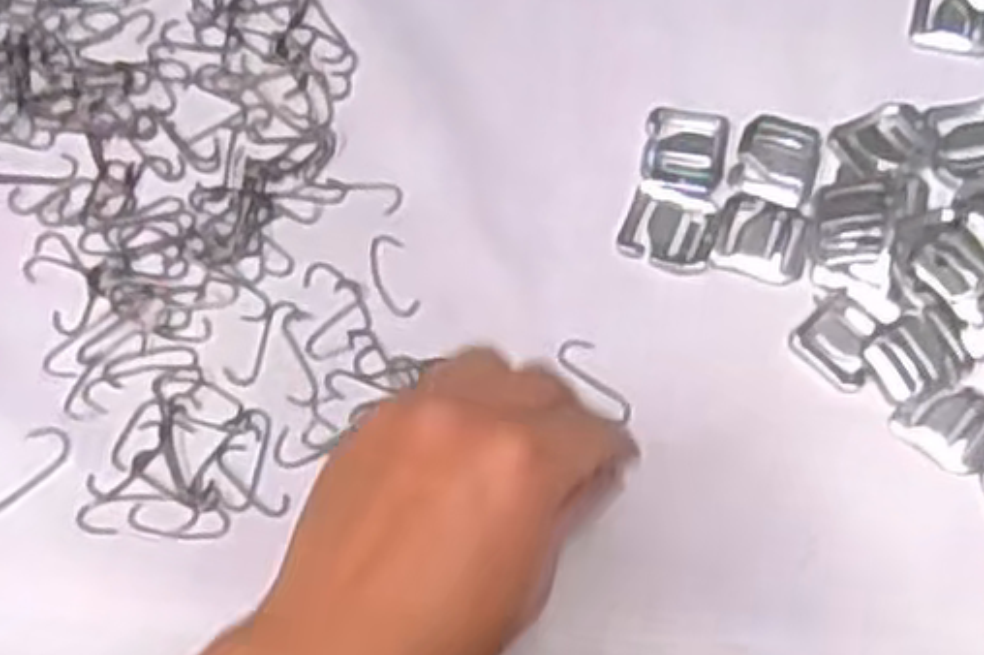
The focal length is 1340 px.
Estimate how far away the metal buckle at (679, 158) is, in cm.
50.3
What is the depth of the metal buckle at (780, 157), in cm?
50.0
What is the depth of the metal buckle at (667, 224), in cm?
49.5
